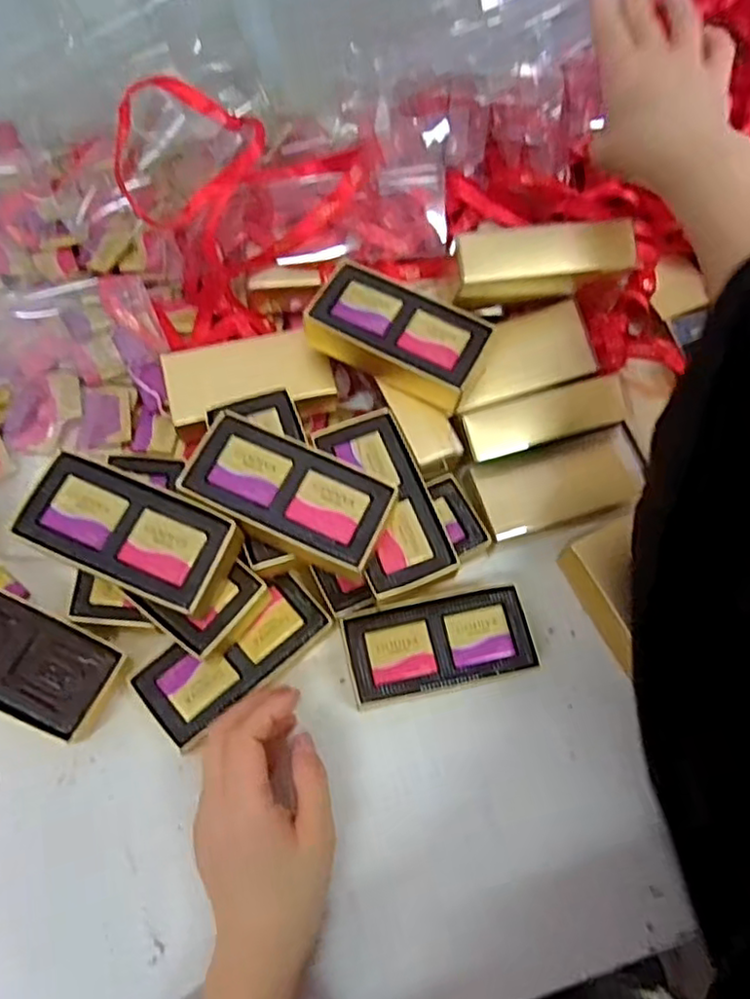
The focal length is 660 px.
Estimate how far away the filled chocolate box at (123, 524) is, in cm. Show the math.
Edge pixels: (30, 493), (218, 579)
True size ≈ 11.5 cm
Apparent size = √((218 - 30)² + (579 - 493)²) = 207 px
Depth = focal length × true size / apparent size = 660 × 11.5 / 207 = 36.7 cm
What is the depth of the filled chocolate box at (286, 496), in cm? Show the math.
Edge pixels: (197, 447), (378, 538)
True size ≈ 11.7 cm
Apparent size = √((378 - 197)² + (538 - 447)²) = 203 px
Depth = focal length × true size / apparent size = 660 × 11.7 / 203 = 38.0 cm
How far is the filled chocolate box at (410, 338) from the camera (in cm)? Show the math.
Edge pixels: (313, 298), (476, 379)
True size ≈ 12.0 cm
Apparent size = √((476 - 313)² + (379 - 298)²) = 182 px
Depth = focal length × true size / apparent size = 660 × 12.0 / 182 = 43.5 cm
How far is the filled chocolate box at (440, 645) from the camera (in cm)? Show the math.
Edge pixels: (348, 665), (528, 625)
True size ≈ 11.5 cm
Apparent size = √((528 - 348)² + (665 - 625)²) = 184 px
Depth = focal length × true size / apparent size = 660 × 11.5 / 184 = 41.2 cm
